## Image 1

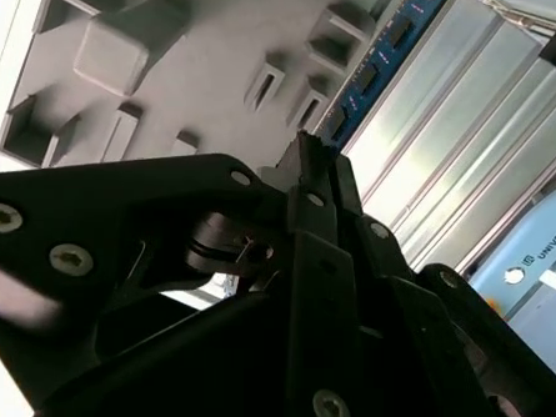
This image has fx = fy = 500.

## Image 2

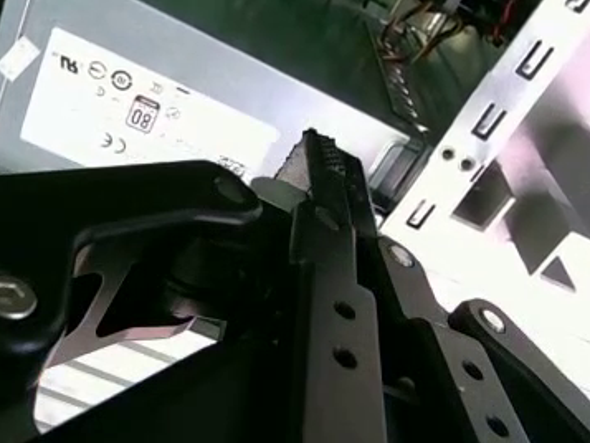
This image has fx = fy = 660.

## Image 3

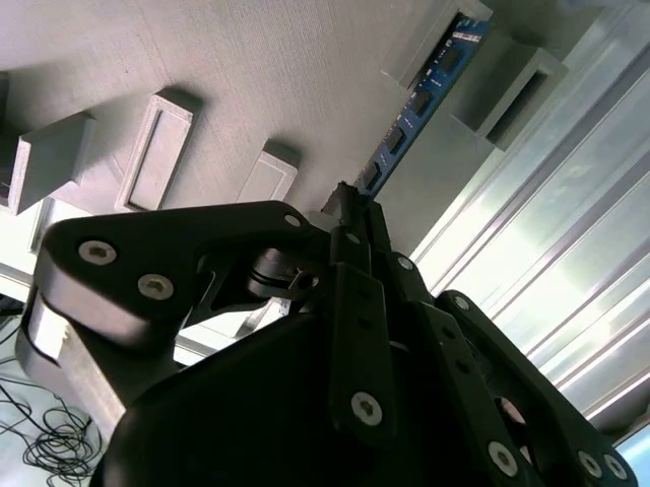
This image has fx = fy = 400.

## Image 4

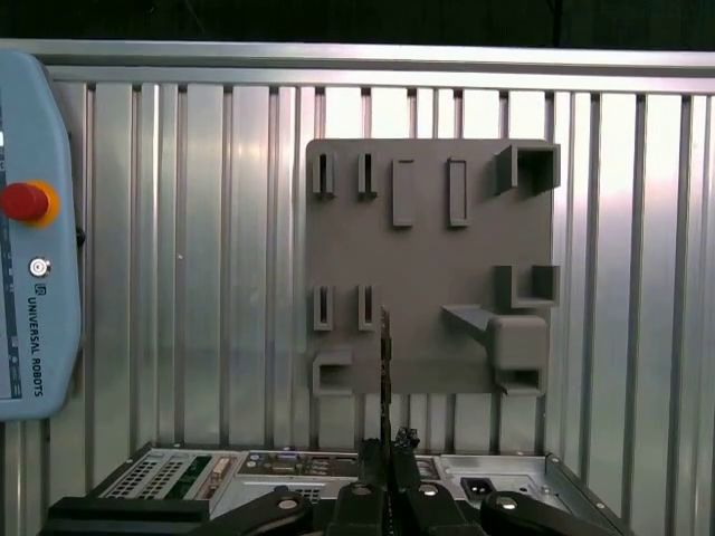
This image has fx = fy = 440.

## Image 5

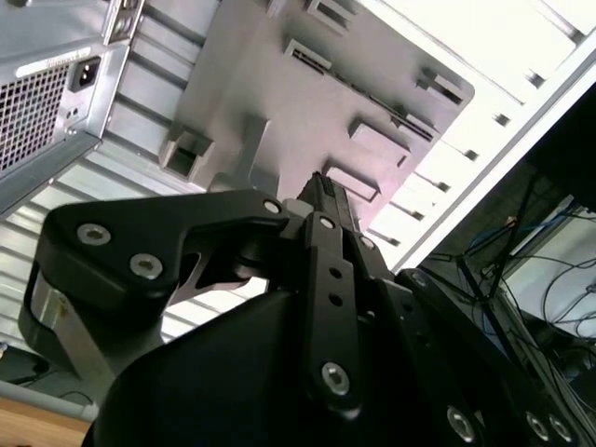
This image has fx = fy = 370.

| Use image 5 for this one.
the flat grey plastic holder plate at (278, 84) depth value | 0.31 m |
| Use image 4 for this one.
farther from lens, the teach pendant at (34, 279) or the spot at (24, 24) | the spot at (24, 24) |
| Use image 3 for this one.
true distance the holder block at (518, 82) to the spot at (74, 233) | 0.15 m |
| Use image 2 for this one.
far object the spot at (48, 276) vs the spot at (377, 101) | the spot at (377, 101) |
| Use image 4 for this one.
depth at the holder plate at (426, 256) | 0.37 m |
